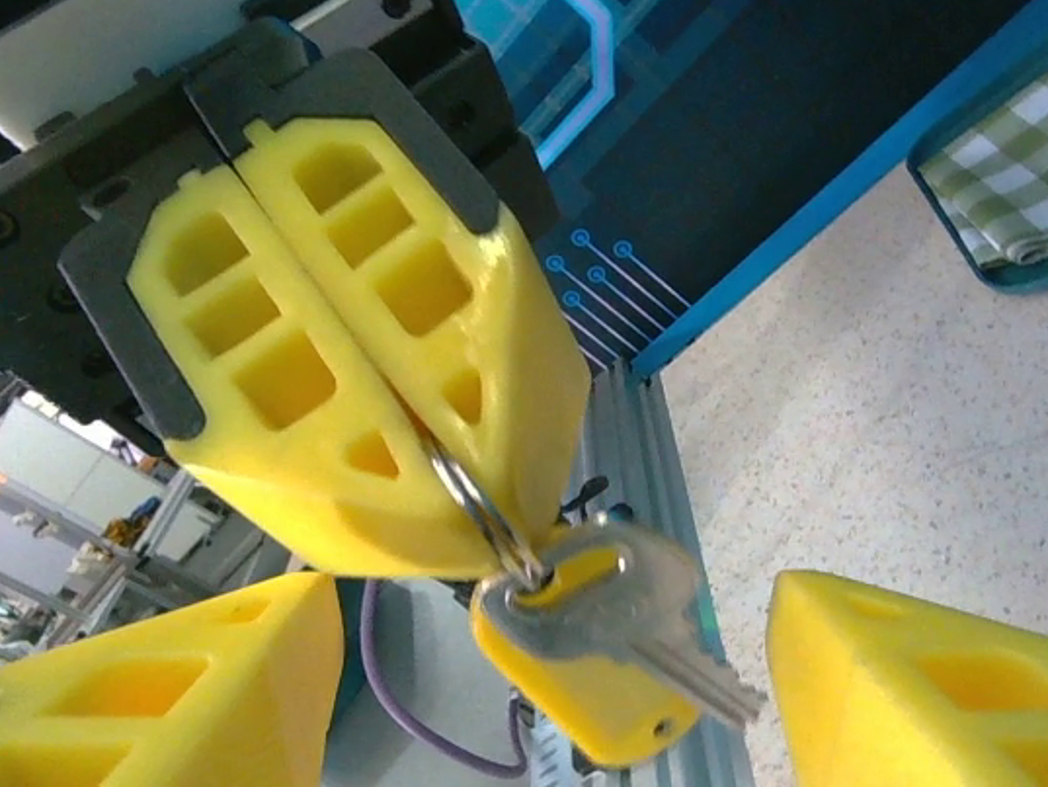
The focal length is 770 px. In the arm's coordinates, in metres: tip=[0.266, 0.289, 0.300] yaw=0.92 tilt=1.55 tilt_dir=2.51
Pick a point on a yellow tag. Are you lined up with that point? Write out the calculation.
Yellow tag: pixel (588, 709)
Going straight down, the gripper lands at: (552, 610)
Error right in the picture ≈ -0.009 m (measured in the arm's xy plane; from this camera angle, the point appears right of the landing spot)
Error up in the picture ≈ -0.002 m
Picture right, in the arm's axes = (cos(yaw), sin(yaw)) = (cos(0.92), sin(0.92)) = (0.606, 0.796)
Picture up, in the arm's axes = (-sin(yaw), cos(yaw)) = (-0.796, 0.606)
Move = error right × picture right + error up × picture up = -0.009 × (0.606, 0.796) + (-0.002) × (-0.796, 0.606) = (-0.004, -0.008) m
Target = tip + move = (0.266, 0.289) + (-0.004, -0.008) = (0.262, 0.281) m
Distance to move = √((-0.004)² + (-0.008)²) = 0.009 m
Lined up (within 0.02 m)? 0.009 < 0.02, so yes
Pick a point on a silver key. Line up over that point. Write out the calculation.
Silver key: pixel (666, 602)
Going straight down, the gripper lands at: (552, 610)
Error right in the picture ≈ 0.012 m
Error up in the picture ≈ -0.003 m
Picture right, in the arm's axes = (cos(yaw), sin(yaw)) = (cos(0.92), sin(0.92)) = (0.606, 0.796)
Picture up, in the arm's axes = (-sin(yaw), cos(yaw)) = (-0.796, 0.606)
Move = error right × picture right + error up × picture up = 0.012 × (0.606, 0.796) + (-0.003) × (-0.796, 0.606) = (0.010, 0.008) m
Target = tip + move = (0.266, 0.289) + (0.010, 0.008) = (0.276, 0.297) m
Distance to move = √(0.010² + 0.008²) = 0.013 m
Lined up already (within 0.02 m)? 0.013 < 0.02, so yes
